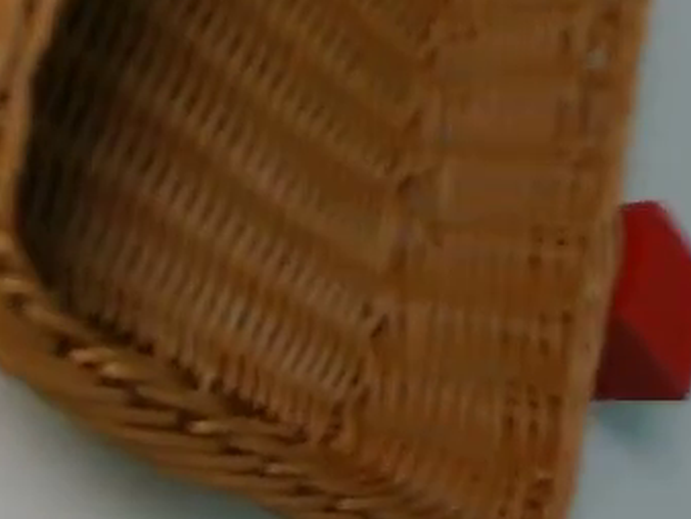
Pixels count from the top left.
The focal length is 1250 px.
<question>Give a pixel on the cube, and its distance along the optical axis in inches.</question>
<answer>(659, 305), 16.7 inches</answer>
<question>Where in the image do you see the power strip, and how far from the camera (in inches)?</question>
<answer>Not visible.</answer>
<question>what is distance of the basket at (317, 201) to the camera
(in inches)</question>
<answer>14.4</answer>
